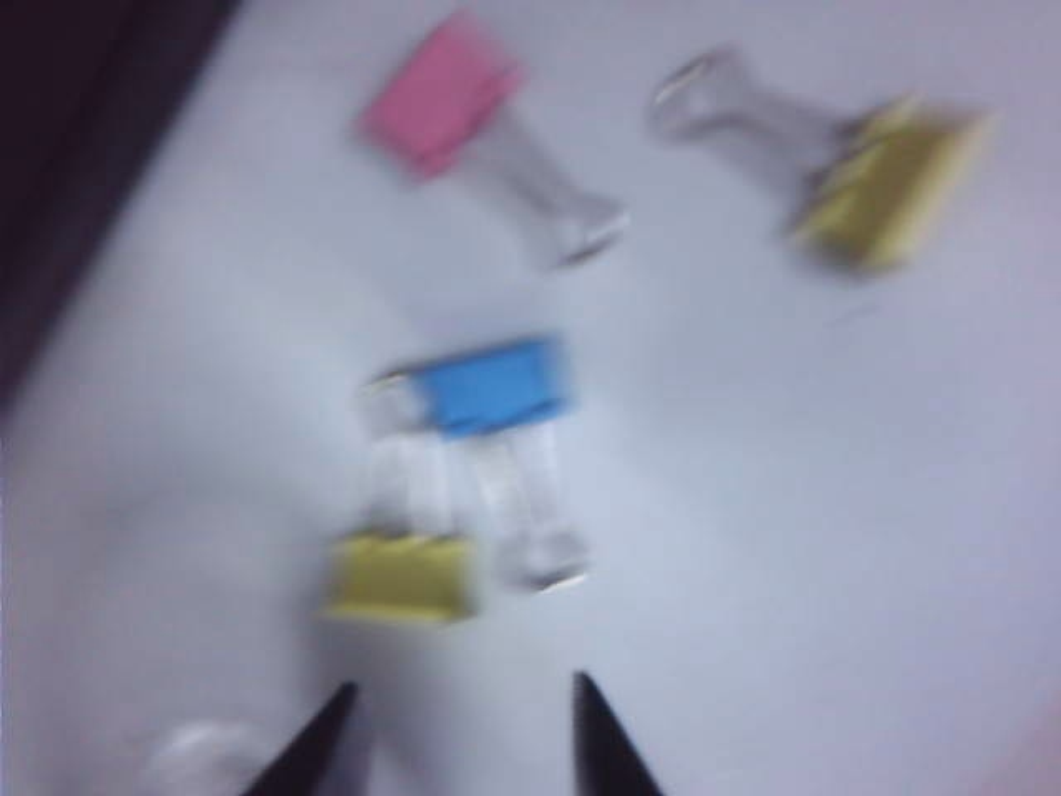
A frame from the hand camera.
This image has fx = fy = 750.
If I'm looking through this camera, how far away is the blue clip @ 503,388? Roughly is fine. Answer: The depth is 14 centimeters.
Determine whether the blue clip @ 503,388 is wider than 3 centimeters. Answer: No.
